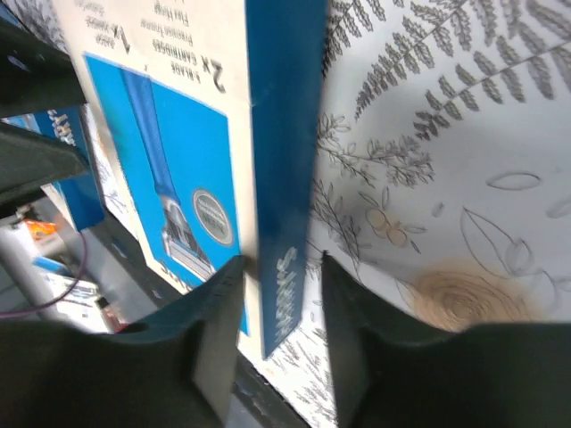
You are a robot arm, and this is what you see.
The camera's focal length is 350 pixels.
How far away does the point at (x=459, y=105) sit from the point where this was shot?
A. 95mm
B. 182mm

A. 95mm

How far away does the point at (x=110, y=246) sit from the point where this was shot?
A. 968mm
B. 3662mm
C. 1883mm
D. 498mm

D. 498mm

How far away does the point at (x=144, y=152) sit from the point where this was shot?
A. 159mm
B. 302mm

A. 159mm

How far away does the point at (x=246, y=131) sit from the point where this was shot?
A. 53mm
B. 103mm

B. 103mm

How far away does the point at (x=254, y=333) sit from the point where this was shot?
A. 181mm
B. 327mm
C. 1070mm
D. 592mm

A. 181mm

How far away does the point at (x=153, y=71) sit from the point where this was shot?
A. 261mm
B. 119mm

B. 119mm

